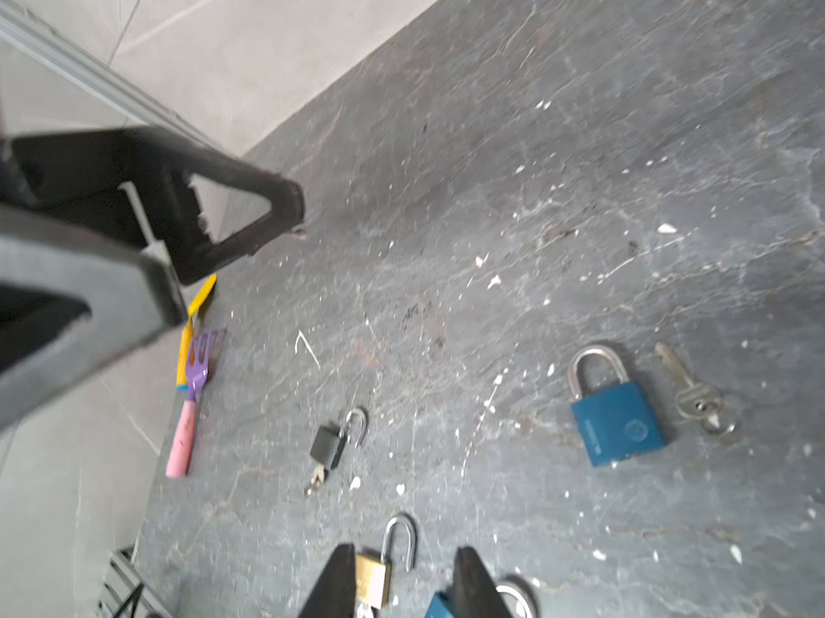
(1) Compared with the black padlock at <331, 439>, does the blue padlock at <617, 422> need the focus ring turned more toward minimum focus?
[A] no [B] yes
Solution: B
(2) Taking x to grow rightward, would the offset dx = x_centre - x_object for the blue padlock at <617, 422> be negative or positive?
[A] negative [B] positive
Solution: A
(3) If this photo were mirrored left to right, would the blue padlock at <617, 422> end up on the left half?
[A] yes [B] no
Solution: A
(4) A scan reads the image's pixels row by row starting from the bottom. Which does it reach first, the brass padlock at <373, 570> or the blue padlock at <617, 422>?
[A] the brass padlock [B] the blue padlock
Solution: A
